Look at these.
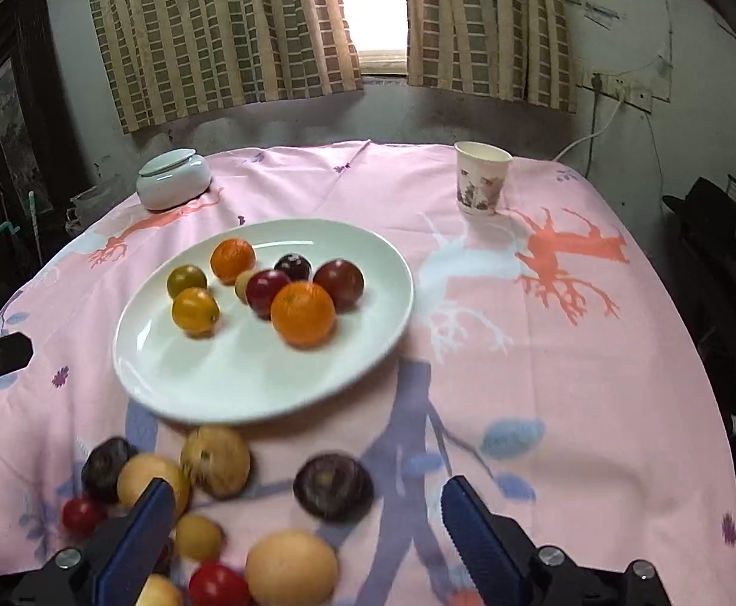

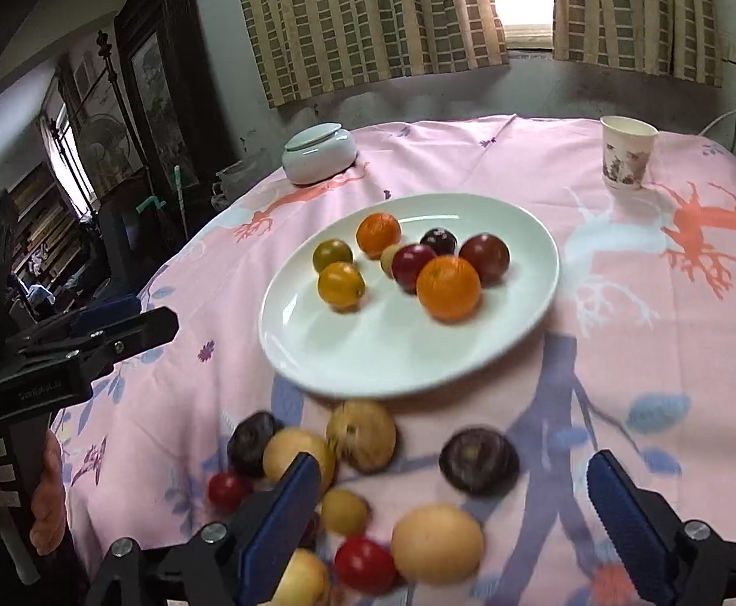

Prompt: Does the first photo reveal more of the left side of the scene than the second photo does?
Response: No

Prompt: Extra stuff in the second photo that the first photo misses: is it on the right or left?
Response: Left

